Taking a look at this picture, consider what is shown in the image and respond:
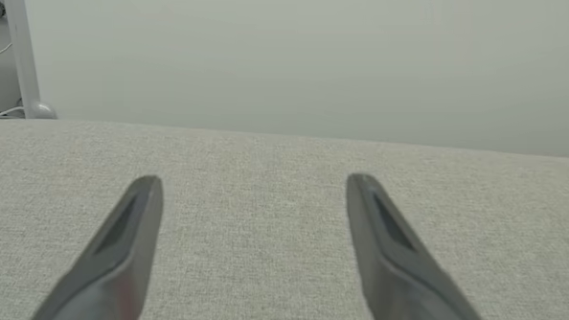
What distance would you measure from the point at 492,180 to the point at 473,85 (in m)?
0.290

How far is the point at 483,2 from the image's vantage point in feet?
2.018

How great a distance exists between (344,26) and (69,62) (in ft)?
1.299

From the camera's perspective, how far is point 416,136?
726 millimetres

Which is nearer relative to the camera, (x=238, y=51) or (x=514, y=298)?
(x=514, y=298)

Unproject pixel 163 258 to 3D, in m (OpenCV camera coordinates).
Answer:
(-0.077, 0.062, 0.291)

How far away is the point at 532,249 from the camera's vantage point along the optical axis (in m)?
0.346

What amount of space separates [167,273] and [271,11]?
432 mm

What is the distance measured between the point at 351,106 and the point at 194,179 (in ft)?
1.248

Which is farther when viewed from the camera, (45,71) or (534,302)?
(45,71)

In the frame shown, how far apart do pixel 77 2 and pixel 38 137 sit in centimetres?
28.1

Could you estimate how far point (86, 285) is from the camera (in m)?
0.072

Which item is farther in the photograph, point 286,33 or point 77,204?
point 286,33

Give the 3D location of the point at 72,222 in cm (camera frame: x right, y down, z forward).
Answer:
(-14.7, 4.3, 30.9)

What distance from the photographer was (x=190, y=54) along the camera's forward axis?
2.126ft

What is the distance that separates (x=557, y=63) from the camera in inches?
26.13

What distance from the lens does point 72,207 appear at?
323 mm

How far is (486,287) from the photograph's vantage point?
1.006 feet

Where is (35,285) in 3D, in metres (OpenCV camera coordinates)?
(-0.146, 0.074, 0.260)

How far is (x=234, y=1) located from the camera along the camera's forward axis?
0.609 meters

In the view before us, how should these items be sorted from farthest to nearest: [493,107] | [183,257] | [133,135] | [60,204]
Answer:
[493,107] > [133,135] > [60,204] > [183,257]

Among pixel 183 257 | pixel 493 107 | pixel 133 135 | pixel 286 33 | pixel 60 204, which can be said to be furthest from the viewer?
pixel 493 107

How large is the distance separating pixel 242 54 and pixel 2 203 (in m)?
0.404
